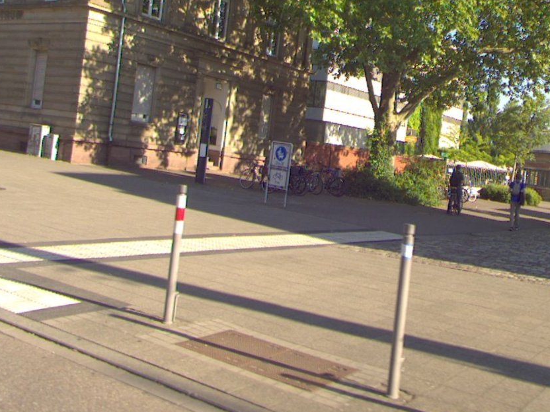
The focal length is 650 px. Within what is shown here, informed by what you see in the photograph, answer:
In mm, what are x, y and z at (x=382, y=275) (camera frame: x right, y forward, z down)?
(1481, 8923, 918)

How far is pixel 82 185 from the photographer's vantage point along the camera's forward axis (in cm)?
1709

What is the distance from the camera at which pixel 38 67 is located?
25.4 meters

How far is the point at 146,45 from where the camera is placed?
25.0 metres

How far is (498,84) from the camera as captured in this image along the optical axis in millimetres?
34573

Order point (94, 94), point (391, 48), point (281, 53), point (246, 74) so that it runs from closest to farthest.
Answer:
1. point (391, 48)
2. point (94, 94)
3. point (246, 74)
4. point (281, 53)

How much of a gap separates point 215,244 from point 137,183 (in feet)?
31.3

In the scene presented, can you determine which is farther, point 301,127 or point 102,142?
point 301,127

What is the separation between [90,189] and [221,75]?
13.0m

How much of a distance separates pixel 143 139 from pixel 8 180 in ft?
31.8

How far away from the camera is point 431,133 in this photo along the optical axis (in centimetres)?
7507

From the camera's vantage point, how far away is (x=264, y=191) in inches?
865

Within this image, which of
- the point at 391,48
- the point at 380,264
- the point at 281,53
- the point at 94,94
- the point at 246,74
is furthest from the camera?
the point at 281,53

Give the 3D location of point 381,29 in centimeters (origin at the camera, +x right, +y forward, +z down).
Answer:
(304, 1807, -483)

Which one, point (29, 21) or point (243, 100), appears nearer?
point (29, 21)

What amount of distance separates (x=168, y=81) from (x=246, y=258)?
59.2ft

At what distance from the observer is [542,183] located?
49474mm

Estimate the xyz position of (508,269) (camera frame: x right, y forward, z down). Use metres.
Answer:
(3.91, 10.63, 1.03)

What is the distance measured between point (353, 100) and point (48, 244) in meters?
55.1

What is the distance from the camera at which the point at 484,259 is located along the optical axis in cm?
1167

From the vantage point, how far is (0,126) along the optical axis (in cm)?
2609

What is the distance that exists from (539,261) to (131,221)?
25.0 feet

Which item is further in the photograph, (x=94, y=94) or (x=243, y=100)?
(x=243, y=100)
